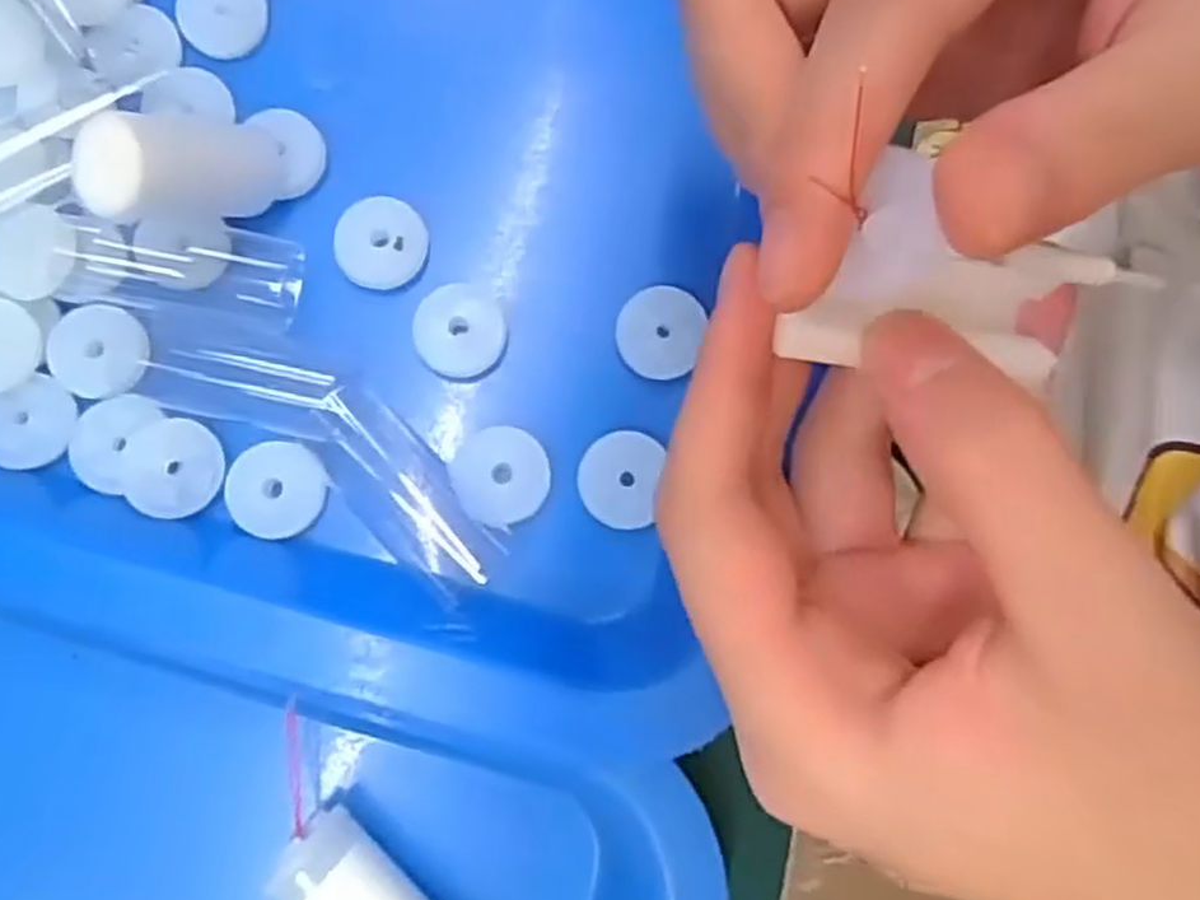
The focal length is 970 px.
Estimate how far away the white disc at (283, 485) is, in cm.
21.2
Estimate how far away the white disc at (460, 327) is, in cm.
21.8
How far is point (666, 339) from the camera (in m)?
0.218
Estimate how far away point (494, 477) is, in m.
0.212
